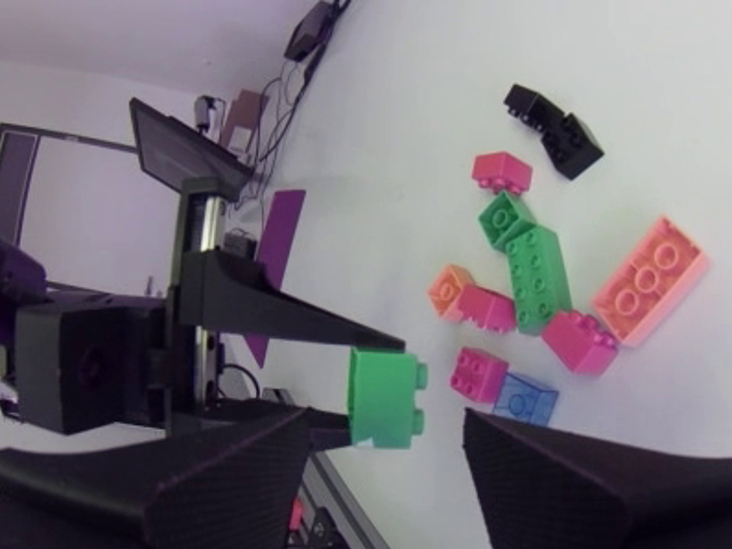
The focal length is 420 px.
<question>Moving the large orange brick located at 651,279 toward the pink brick located at 500,174: is that a move to the left or to the right in this view?
[A] left [B] right</question>
<answer>[A]</answer>
<question>The held green brick located at 386,398 stays where it is. Does the pink brick located at 500,174 need to be moved left or right to reach it?
[A] left [B] right</question>
<answer>[A]</answer>
<question>Moving the held green brick located at 386,398 so it sits at the pink brick located at 500,174: farther from the camera, or closer to the camera?
[A] closer [B] farther</question>
<answer>[B]</answer>
<question>From this view, does the held green brick located at 386,398 appear narrower than 10 mm?
[A] No [B] Yes</question>
<answer>[A]</answer>
<question>In comparison to the pink brick located at 500,174, how is the large orange brick located at 651,279 placed relative to the camera: farther or closer?
[A] farther [B] closer</question>
<answer>[B]</answer>
<question>Measured from the large orange brick located at 651,279, is the pink brick located at 500,174 up or down in the camera frame?
[A] up [B] down</question>
<answer>[A]</answer>
